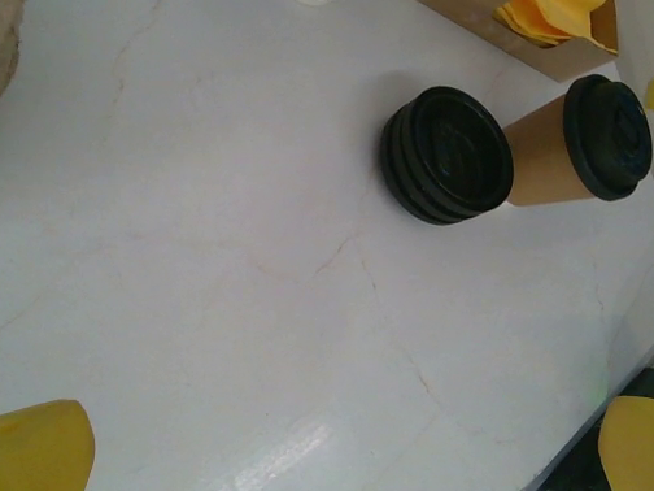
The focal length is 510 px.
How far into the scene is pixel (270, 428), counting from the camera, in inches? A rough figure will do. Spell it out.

eleven inches

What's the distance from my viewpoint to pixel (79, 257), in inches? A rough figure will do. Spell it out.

ten inches

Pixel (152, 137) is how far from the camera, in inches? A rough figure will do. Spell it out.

eleven inches

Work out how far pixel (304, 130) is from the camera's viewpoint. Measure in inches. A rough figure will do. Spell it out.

thirteen inches

